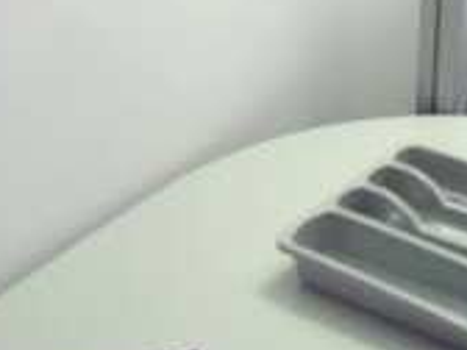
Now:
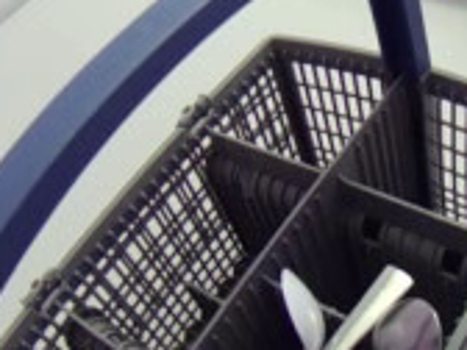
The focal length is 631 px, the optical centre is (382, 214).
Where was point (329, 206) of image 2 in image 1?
out of view
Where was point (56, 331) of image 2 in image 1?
out of view
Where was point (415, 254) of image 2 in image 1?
out of view
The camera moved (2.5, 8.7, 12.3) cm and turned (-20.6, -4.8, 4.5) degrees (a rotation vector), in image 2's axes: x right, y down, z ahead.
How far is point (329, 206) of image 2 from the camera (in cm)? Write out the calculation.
Same point in image 1: out of view, so can't triangulate
Depth ≈ 25.1 cm
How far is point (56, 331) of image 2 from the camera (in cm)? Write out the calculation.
Same point in image 1: out of view, so can't triangulate
Depth ≈ 22.4 cm
